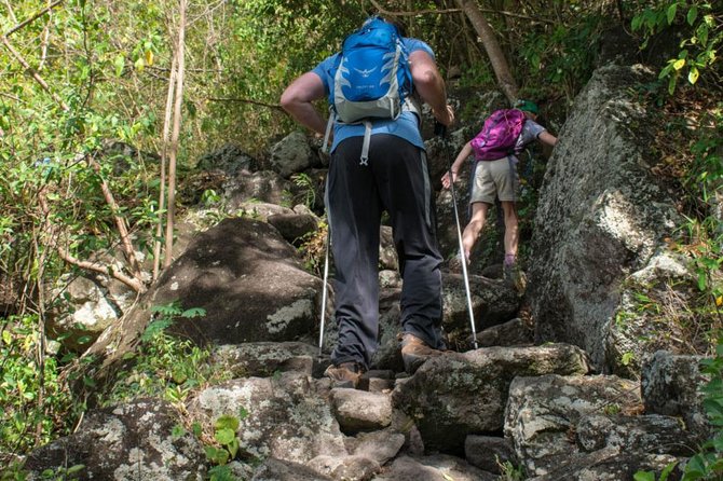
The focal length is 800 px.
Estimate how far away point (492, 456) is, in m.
3.861
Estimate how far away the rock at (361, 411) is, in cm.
412.1
